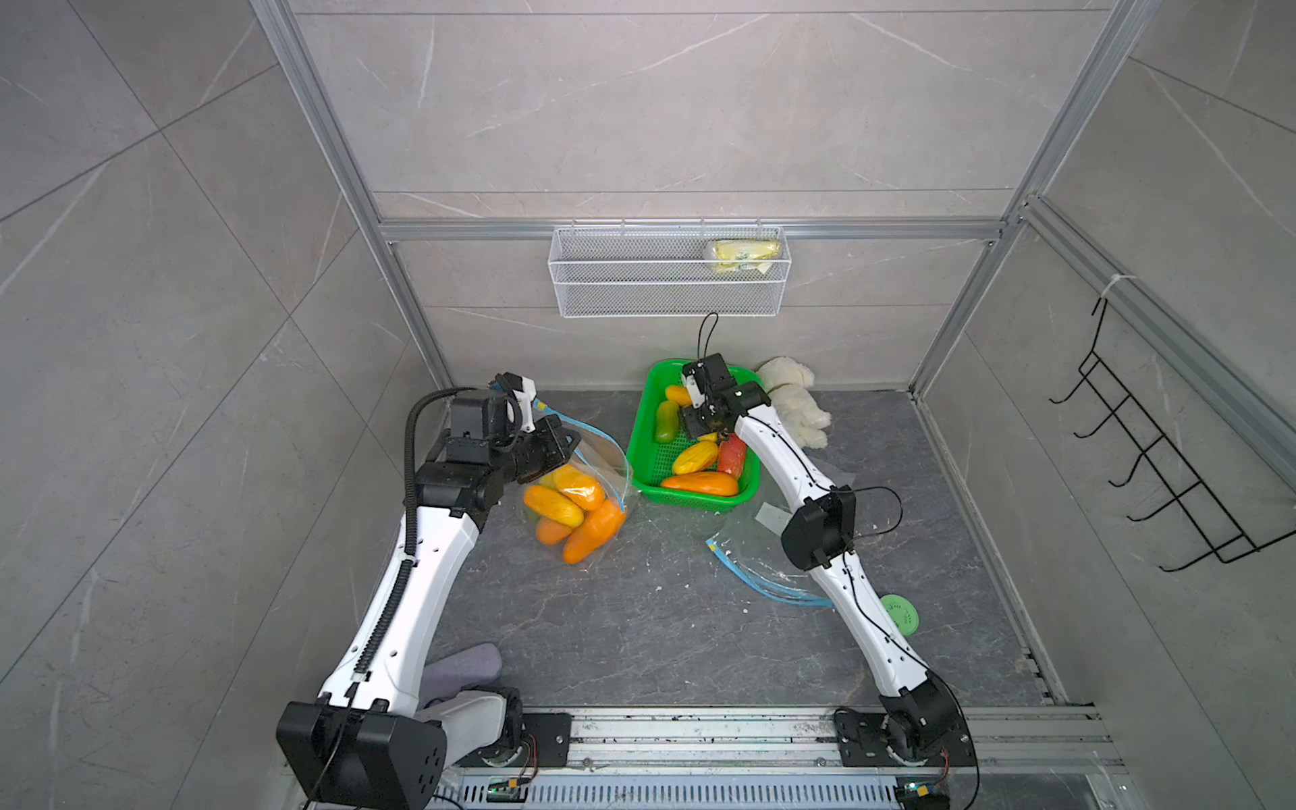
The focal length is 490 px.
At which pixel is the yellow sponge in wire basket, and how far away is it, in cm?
(727, 254), 86.9 cm
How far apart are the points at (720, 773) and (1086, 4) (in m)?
1.23
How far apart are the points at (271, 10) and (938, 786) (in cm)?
145.1
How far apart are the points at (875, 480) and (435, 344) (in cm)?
104.3
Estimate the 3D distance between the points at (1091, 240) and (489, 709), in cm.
111.9
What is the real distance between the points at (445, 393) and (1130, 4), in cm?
106.3
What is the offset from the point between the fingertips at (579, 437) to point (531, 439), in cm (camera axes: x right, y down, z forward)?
-4.6, 0.1, -10.5
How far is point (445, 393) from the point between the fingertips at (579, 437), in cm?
21.6
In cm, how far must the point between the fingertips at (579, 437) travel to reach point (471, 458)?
21.9
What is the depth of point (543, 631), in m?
0.86
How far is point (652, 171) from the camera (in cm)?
86.4
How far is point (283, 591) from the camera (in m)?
0.74
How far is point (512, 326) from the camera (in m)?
1.13
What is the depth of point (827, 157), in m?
0.85
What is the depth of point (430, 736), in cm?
42.6
